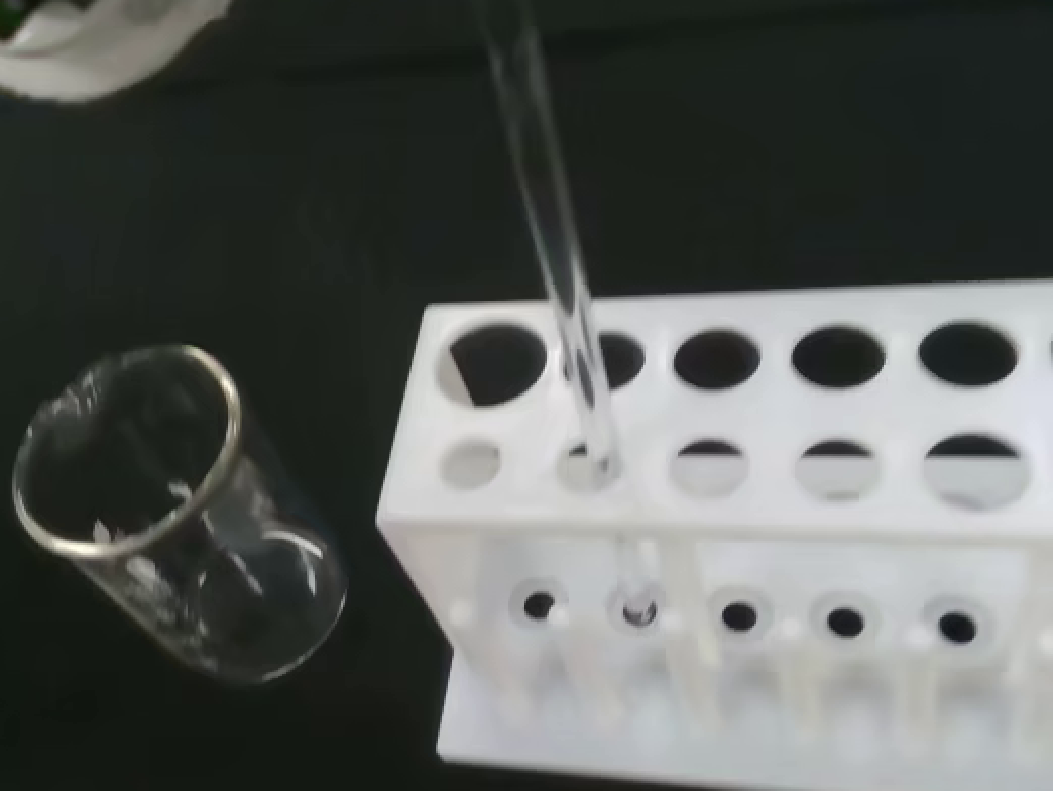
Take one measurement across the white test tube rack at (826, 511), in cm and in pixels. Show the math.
Actual span ≈ 13.0 cm
Opposite edges: (715, 295), (715, 785)
Apparent span = 785 − 295 = 490 px
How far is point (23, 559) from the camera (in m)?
0.450
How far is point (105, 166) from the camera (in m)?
0.579
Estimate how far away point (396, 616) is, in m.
0.392
